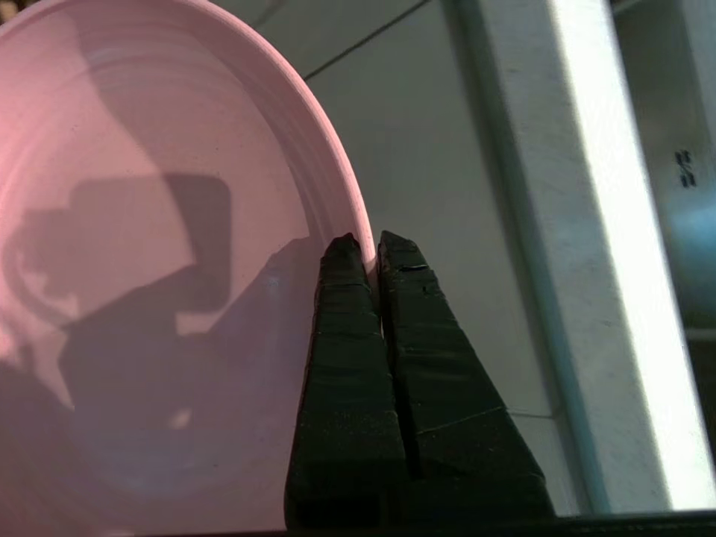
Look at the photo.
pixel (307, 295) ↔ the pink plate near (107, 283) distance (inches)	3.4
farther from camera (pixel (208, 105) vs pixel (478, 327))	pixel (478, 327)
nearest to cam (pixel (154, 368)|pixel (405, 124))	pixel (154, 368)
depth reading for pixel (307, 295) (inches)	6.3
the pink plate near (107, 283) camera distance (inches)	7.3
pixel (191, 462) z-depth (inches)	6.9
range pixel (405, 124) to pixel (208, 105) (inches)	8.5
